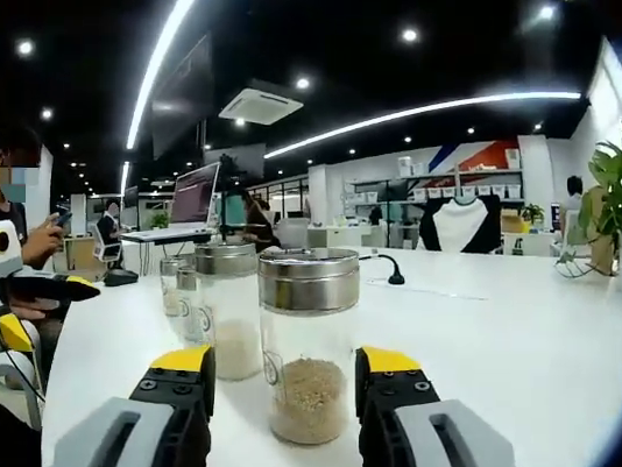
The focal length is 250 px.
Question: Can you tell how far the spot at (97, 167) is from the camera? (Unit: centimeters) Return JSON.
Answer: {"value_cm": 440.4}

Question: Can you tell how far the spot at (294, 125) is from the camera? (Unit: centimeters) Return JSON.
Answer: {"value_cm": 445.4}

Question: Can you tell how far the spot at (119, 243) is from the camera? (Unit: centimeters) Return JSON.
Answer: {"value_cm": 271.6}

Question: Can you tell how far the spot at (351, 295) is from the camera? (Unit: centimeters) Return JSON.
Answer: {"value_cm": 11.8}

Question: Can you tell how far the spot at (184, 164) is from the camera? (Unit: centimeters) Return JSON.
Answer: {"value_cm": 505.5}

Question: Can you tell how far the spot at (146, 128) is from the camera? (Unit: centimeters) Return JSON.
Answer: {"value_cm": 343.3}

